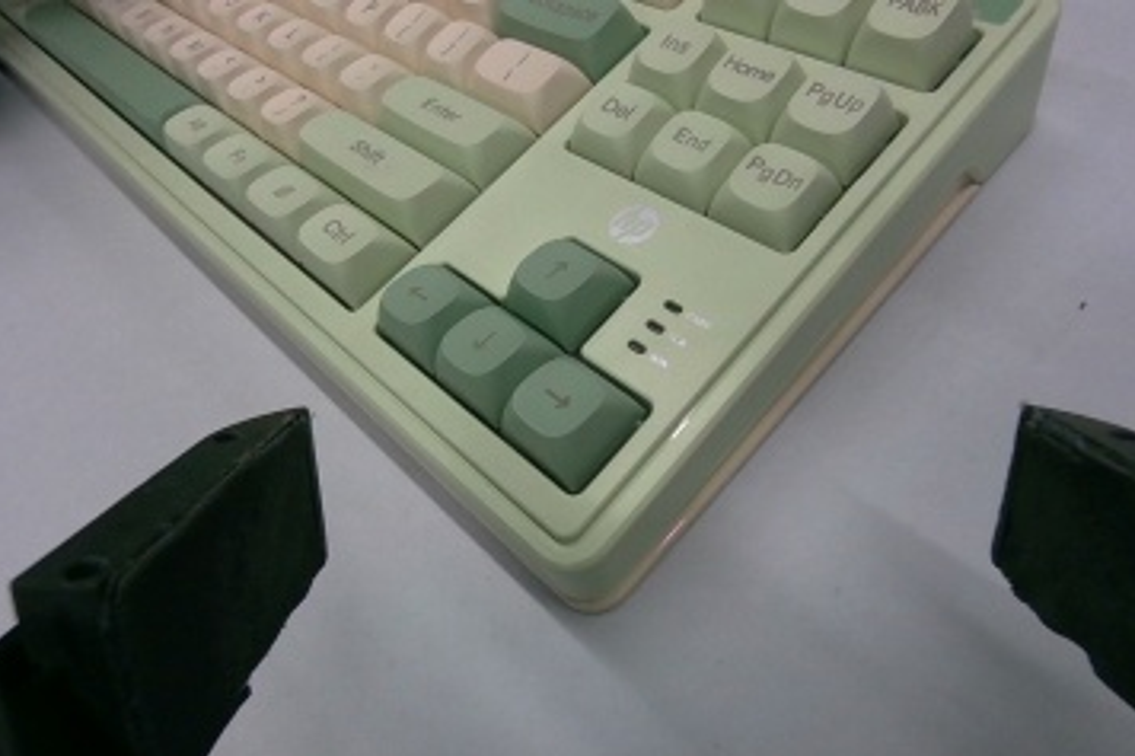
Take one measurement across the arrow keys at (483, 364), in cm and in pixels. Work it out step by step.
Real size ≈ 1.6 cm
Opposite edges: (458, 393), (520, 325)
Size in the image = sqrt((520 - 458)^2 + (393 - 325)^2) = 92 px
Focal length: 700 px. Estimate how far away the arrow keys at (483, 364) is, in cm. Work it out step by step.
Distance = focal length * real size / size in the image = 700 * 1.6 / 92 = 12.2 cm
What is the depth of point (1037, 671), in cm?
10.3
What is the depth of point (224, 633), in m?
0.07
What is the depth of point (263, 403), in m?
0.16
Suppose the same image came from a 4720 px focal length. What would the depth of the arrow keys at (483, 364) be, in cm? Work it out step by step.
Distance = focal length * real size / size in the image = 4720 * 1.6 / 92 = 82.1 cm
